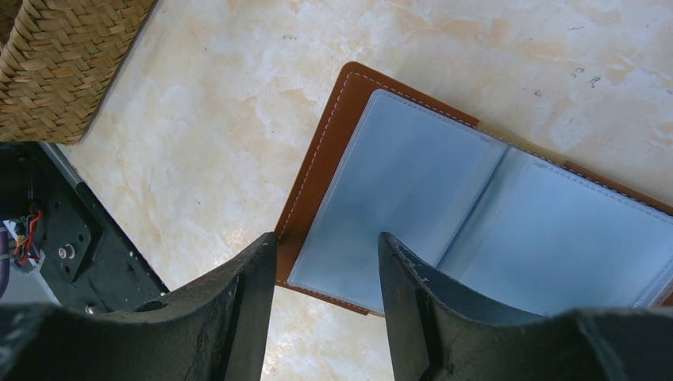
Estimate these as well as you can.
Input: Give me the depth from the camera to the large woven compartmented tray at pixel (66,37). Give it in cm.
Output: 19.9 centimetres
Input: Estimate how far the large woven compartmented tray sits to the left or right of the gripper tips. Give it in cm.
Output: 15.5 centimetres to the left
